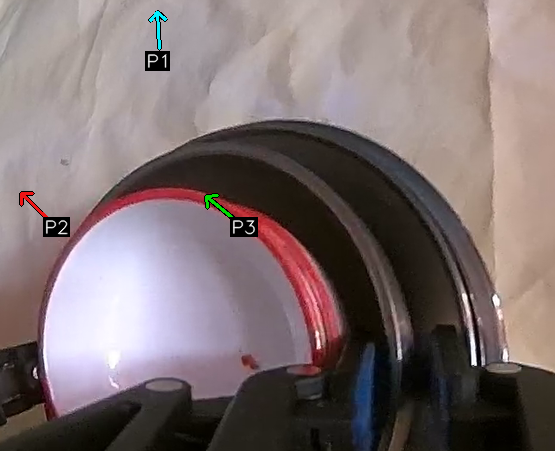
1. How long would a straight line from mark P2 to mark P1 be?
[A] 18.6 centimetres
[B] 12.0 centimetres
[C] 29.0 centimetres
B
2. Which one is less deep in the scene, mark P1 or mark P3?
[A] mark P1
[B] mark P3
B
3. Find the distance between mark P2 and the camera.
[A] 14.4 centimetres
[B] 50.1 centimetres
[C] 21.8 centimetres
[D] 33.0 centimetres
D
